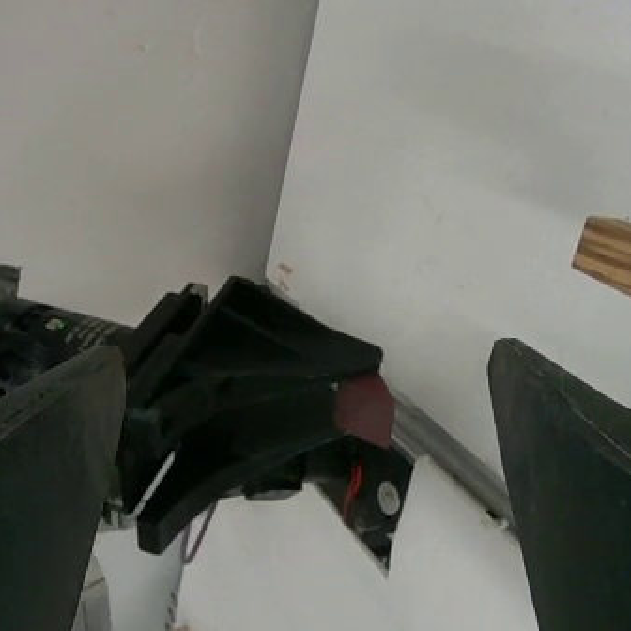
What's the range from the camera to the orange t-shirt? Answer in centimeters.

Orange t-shirt not visible

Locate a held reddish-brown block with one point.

(x=367, y=406)

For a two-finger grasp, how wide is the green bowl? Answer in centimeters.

Not visible

